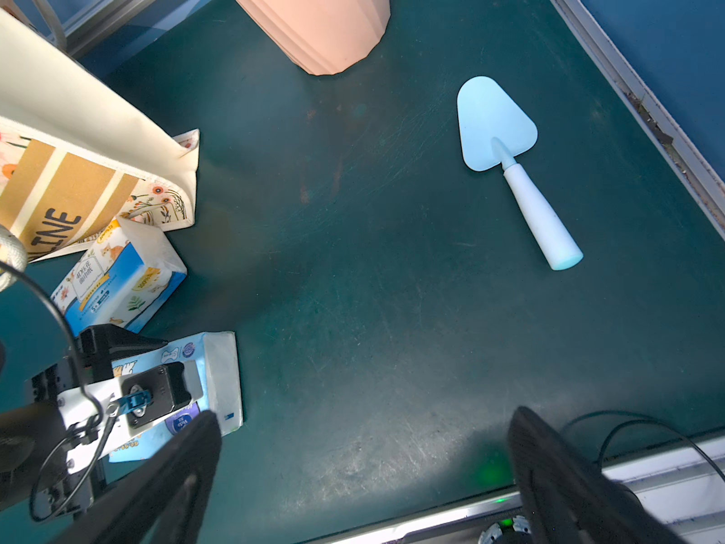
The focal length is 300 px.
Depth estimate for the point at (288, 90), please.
About 41.1 centimeters.
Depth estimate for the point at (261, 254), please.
About 38.4 centimeters.
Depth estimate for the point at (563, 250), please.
About 26.6 centimeters.
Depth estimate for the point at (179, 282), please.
About 40.6 centimeters.
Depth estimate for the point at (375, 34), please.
About 36.9 centimeters.
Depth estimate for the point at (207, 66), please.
About 46.3 centimeters.
